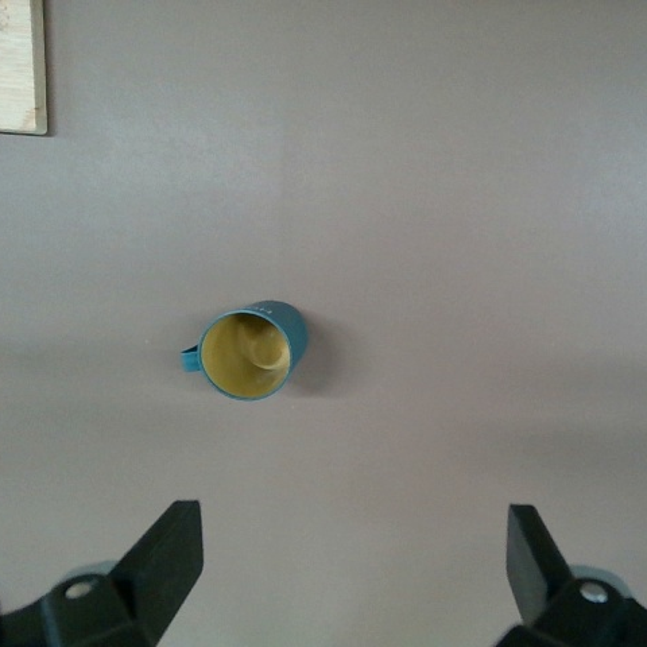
the cup less than 0.7 meters from the end effector fingertips
True or false?
true
